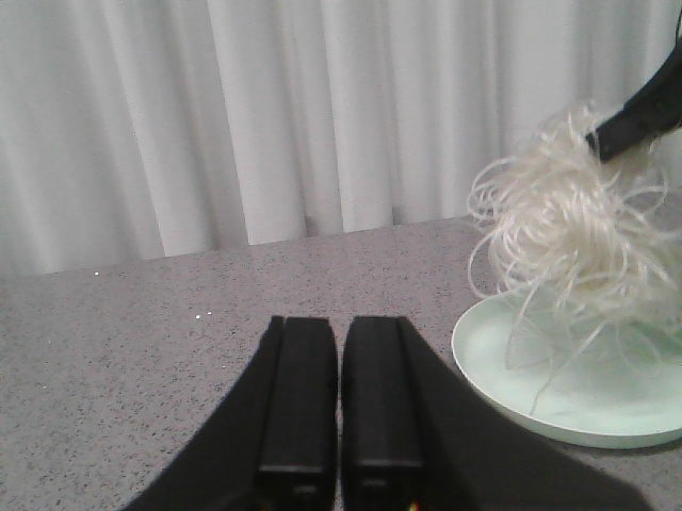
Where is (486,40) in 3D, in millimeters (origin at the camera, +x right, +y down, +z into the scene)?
(184, -243, 668)

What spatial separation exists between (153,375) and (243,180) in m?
0.303

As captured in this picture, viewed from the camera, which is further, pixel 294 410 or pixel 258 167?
pixel 258 167

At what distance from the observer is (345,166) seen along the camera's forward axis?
0.679 meters

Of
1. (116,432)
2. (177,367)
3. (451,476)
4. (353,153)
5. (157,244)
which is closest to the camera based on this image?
(451,476)

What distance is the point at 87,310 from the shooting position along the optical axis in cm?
58.7

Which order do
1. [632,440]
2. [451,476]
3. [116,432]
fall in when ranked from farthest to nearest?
[116,432] > [632,440] > [451,476]

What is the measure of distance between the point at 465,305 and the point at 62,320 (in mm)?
427

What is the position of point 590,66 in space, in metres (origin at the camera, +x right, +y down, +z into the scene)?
(0.321, -0.214, 0.680)

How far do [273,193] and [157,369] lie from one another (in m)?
0.304

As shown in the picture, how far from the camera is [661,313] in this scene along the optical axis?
30.6 cm

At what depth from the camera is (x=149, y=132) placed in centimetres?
65.1

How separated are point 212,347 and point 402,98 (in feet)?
1.321

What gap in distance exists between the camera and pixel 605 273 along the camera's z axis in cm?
30.6

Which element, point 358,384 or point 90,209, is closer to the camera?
point 358,384

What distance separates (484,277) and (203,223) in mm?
385

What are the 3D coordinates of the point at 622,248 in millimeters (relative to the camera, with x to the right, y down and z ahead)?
(159, 9, 299)

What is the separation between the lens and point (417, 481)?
0.248ft

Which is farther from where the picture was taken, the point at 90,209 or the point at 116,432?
the point at 90,209

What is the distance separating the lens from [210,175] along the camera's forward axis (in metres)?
0.713

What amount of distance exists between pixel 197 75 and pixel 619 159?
1.681ft

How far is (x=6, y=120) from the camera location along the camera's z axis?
64.2 cm

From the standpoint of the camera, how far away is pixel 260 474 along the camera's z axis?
69 mm
